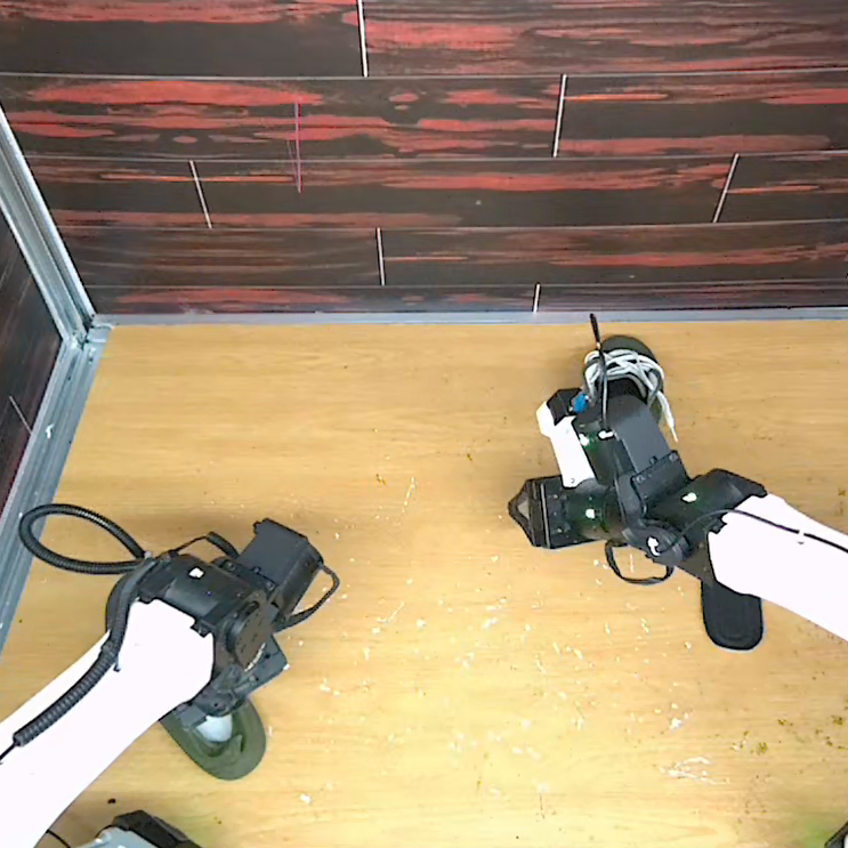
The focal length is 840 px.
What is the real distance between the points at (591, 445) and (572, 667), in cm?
32.4
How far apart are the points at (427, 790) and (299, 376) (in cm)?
58.1
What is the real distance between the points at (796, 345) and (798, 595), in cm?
72.0
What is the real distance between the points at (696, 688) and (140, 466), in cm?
70.5
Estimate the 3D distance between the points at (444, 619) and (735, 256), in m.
0.65
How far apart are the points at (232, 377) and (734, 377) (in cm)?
69.9
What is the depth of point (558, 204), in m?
1.09
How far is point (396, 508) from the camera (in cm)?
102.5
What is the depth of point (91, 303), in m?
1.25
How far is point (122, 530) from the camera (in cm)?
76.2
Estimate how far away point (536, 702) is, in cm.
87.7
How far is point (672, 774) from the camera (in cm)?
83.6
